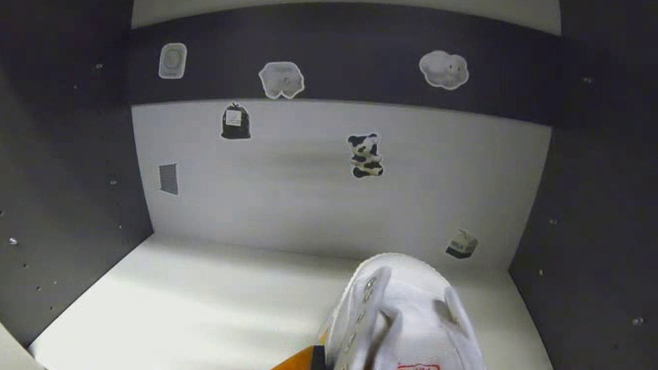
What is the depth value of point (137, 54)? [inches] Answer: 12.4
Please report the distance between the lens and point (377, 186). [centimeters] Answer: 34.2
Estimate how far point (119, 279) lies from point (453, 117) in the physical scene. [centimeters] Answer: 42.5
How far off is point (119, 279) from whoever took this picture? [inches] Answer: 11.7
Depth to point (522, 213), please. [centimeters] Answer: 32.4
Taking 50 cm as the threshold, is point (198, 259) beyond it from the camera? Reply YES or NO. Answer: NO
